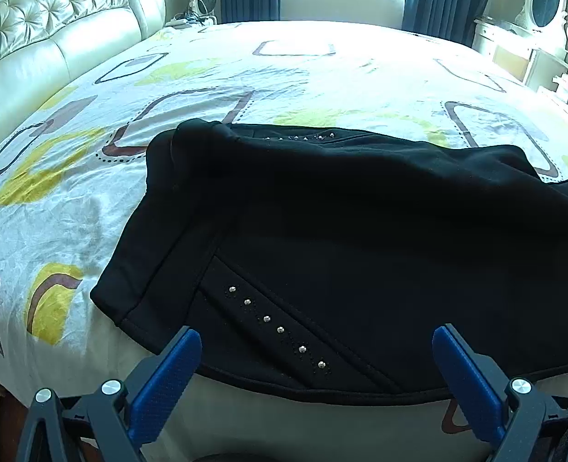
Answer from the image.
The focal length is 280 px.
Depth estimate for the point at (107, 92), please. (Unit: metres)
0.585 metres
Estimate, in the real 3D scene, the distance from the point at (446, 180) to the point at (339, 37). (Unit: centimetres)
89.7 centimetres
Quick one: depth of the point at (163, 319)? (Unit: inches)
6.9 inches
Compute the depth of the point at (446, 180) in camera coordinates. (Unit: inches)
8.7 inches
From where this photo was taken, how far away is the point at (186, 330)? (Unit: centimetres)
10.4 centimetres
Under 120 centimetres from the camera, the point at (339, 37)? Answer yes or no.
yes
